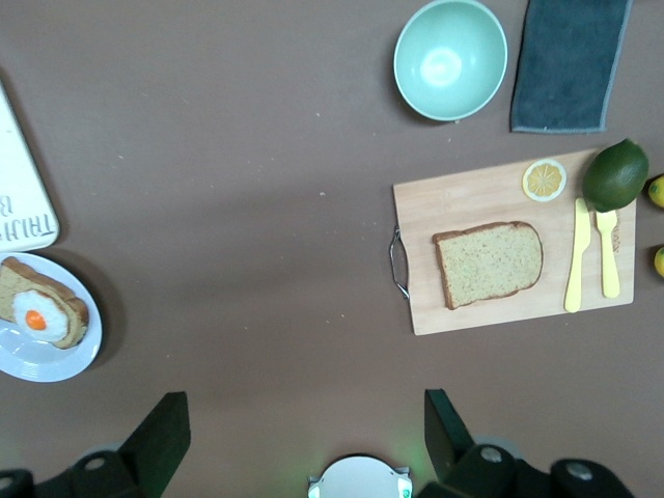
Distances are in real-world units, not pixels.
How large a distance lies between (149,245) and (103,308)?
141 mm

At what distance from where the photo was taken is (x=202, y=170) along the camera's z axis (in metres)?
0.568

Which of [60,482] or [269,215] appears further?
[269,215]

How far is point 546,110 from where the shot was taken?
52.7 centimetres

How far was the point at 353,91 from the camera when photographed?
0.531m

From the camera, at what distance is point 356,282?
610 millimetres

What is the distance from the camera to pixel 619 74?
515mm

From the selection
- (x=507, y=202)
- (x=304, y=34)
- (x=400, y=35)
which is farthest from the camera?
(x=507, y=202)

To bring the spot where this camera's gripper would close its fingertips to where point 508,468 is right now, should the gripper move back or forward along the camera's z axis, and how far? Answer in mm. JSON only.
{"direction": "back", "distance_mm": 65}

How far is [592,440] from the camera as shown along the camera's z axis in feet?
2.220

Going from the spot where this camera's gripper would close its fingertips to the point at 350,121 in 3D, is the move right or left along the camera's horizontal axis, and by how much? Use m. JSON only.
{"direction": "right", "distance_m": 0.032}

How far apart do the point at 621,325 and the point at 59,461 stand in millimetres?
998

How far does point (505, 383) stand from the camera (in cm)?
65.0

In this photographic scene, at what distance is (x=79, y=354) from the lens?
2.061 feet

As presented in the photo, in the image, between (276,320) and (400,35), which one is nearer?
(400,35)

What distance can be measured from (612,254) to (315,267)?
0.430 m

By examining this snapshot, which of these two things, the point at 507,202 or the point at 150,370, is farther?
the point at 150,370

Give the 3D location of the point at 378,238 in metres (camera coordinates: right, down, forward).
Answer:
(0.064, -0.018, 0.589)

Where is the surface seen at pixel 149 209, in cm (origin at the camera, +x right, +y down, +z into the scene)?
(-27.1, -6.1, 58.7)

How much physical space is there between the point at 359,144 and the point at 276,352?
35.0 centimetres

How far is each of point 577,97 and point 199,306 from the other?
614 millimetres

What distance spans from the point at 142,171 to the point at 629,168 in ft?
2.088

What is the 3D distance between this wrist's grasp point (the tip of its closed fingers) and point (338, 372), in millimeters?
513

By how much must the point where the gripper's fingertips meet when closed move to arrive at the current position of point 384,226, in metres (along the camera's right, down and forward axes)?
(0.083, -0.094, 0.420)

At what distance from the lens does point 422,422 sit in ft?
2.225

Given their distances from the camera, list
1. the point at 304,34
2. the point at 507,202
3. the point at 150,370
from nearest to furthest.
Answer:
1. the point at 304,34
2. the point at 507,202
3. the point at 150,370

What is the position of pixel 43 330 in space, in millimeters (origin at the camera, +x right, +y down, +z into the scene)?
(-433, 119, 592)
